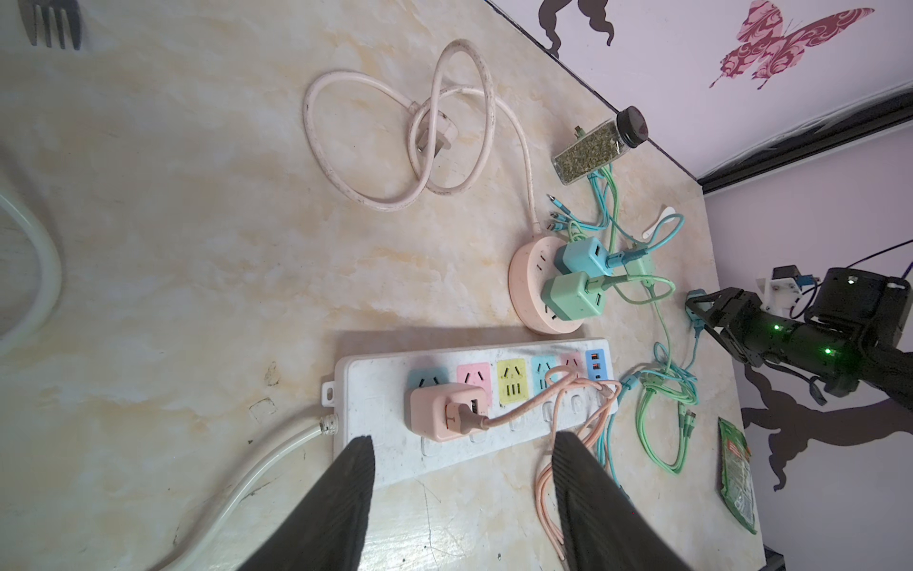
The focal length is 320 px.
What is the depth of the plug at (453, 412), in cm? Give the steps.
Real span ≈ 5.0 cm
Opposite edges: (410, 412), (487, 412)
Span in pixels = 487 − 410 = 77 px
Distance = focal length × real span / span in pixels = 320 × 5.0 / 77 = 20.8 cm
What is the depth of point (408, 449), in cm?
21.9
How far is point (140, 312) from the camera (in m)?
0.180
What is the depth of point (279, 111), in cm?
24.5
